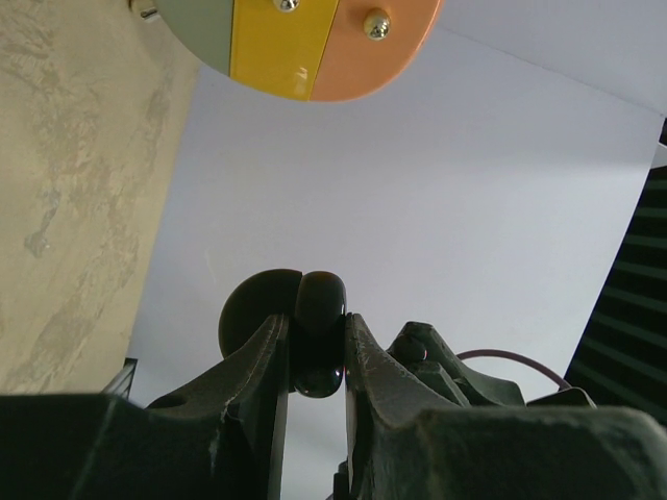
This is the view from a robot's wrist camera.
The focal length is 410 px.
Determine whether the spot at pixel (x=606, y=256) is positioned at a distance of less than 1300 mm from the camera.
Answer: Yes
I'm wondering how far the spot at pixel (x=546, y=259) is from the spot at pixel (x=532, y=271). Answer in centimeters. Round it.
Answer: Approximately 4 cm
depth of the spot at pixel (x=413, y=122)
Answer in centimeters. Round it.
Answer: Approximately 75 cm
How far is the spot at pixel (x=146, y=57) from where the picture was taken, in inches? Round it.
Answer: Approximately 17 in
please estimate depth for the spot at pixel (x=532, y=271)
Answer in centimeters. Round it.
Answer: Approximately 85 cm
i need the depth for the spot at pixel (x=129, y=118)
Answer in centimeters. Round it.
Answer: Approximately 43 cm
